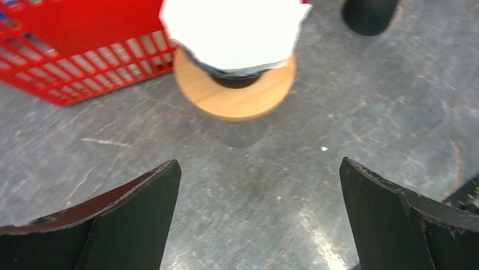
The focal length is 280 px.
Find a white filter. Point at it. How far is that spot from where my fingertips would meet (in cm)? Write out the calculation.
Where the fingertips would meet: pixel (260, 167), depth ≈ 14.9 cm
White filter: pixel (233, 16), depth ≈ 20.5 cm
Forward = object depth − fingertip depth = 20.5 − 14.9 = 5.6 cm
Right of the fingertips ≈ -2.0 cm
Down from the fingertips ≈ -10.4 cm
Distance = √(forward² + right² + down²) = √(5.6² + (-2.0)² + (-10.4)²) = 12.0 cm
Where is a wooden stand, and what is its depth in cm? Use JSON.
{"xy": [237, 105], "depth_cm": 26.5}
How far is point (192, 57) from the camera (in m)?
0.206
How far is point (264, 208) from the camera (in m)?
0.375
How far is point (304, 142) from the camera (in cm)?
41.1
